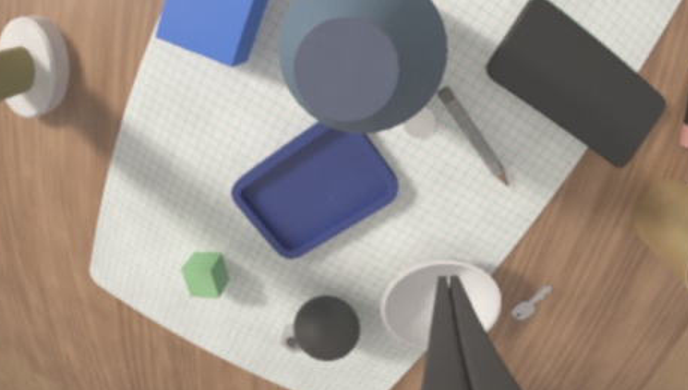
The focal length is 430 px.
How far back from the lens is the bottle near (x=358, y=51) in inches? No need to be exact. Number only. 4
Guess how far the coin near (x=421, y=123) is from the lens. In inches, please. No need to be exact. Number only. 12
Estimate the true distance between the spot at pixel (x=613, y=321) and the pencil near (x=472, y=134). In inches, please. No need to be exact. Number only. 10
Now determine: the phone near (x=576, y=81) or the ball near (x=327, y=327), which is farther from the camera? ball
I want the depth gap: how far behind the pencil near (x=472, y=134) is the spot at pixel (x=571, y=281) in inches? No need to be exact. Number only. 2
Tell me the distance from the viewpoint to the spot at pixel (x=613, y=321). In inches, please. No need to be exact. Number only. 14
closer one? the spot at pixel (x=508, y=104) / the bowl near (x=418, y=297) spot at pixel (x=508, y=104)
